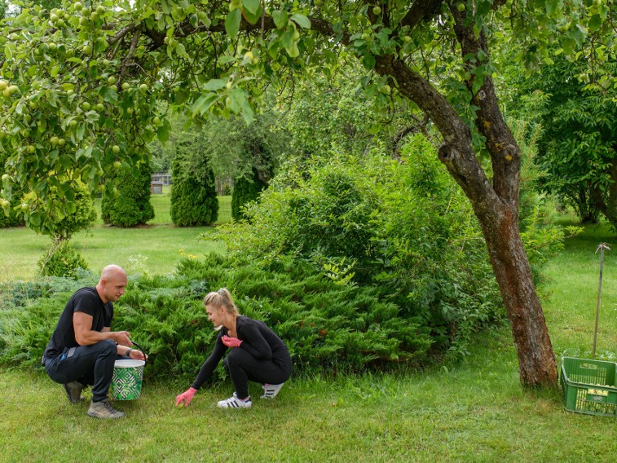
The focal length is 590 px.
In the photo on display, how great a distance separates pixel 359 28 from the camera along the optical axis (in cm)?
437

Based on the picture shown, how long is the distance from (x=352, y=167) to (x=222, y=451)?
4.27m

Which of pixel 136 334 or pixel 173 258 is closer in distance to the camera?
pixel 136 334

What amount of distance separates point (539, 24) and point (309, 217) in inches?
140

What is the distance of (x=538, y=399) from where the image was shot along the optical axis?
15.5 ft

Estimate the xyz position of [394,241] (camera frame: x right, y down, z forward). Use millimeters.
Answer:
(869, 104, 6019)

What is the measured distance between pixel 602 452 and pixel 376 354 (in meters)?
2.15

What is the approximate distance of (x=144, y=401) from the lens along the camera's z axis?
482 cm

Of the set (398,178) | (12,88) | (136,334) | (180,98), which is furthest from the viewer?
(398,178)

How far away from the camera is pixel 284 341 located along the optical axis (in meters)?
5.43

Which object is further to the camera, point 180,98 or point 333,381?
point 333,381

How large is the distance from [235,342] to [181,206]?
1676 centimetres

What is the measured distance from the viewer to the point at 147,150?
3872 millimetres

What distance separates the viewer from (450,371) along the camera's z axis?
586 cm

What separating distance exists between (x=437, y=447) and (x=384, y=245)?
115 inches

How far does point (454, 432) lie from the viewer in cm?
426

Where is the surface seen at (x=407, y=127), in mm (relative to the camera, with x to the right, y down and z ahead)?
(1739, -1834, 10451)

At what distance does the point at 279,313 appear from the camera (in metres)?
5.65

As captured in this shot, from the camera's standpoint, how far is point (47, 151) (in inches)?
129

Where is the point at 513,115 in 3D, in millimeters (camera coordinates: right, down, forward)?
(4816, -2724, 13930)

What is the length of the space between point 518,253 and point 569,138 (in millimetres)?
11047

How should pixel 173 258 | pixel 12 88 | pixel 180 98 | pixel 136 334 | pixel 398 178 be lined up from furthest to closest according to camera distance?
1. pixel 173 258
2. pixel 398 178
3. pixel 136 334
4. pixel 180 98
5. pixel 12 88

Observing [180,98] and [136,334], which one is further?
[136,334]
